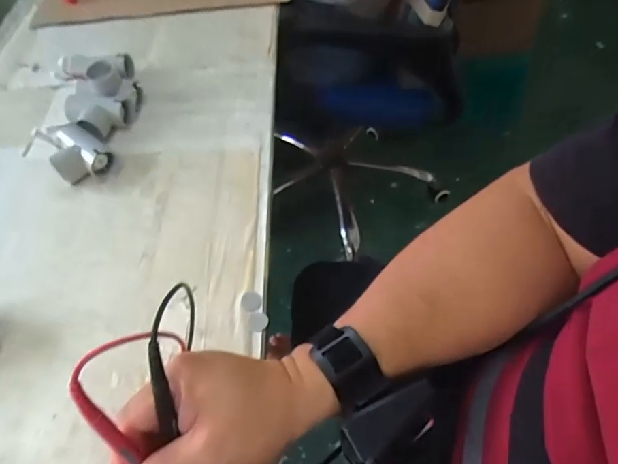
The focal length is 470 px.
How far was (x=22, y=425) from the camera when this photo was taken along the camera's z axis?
1.183 ft

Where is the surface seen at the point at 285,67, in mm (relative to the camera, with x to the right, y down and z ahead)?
(-49, -338, 964)

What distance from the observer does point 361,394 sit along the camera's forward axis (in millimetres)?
310

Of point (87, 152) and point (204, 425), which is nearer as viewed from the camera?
point (204, 425)

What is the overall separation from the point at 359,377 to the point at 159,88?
470 millimetres

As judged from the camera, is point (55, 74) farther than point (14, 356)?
Yes

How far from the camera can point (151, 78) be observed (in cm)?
62.4

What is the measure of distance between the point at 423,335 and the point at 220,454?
0.495ft

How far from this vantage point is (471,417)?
0.34 metres

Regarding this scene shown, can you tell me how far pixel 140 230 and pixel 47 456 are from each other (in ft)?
0.70

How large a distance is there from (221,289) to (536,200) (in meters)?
0.27

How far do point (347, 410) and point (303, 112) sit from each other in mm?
835

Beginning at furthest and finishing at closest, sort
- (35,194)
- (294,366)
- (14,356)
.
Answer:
(35,194), (14,356), (294,366)

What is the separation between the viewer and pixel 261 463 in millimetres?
287

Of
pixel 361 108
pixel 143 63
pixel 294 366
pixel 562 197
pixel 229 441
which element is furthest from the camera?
pixel 361 108

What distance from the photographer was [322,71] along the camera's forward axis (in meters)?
0.97

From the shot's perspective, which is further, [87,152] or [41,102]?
[41,102]

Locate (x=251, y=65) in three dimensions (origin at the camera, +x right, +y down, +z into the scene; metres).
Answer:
(-0.079, -0.226, 0.640)

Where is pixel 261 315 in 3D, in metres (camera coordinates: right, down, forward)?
(-0.042, 0.074, 0.410)

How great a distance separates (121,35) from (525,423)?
0.69 m

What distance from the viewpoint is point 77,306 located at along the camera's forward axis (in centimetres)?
42.2

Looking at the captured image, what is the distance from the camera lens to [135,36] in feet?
2.20

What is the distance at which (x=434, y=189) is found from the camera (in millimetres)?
1422
